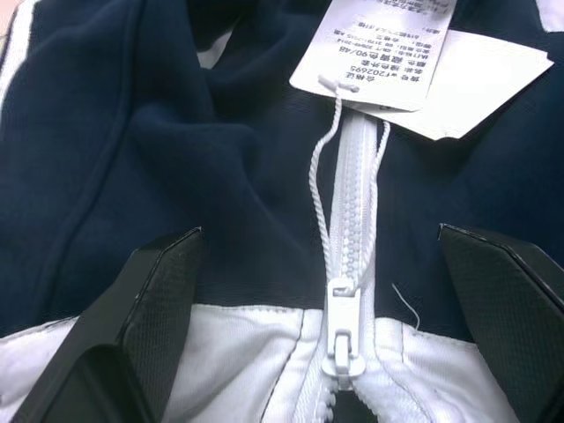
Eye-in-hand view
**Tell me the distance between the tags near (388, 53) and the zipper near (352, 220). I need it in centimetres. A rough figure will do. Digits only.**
7

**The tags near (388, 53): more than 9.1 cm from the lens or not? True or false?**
True.

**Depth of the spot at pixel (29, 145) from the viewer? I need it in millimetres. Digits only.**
105

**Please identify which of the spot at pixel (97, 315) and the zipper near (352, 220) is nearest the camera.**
spot at pixel (97, 315)

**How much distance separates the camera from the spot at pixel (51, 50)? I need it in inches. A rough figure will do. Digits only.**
5

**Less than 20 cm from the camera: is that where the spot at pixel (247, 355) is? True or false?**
True.

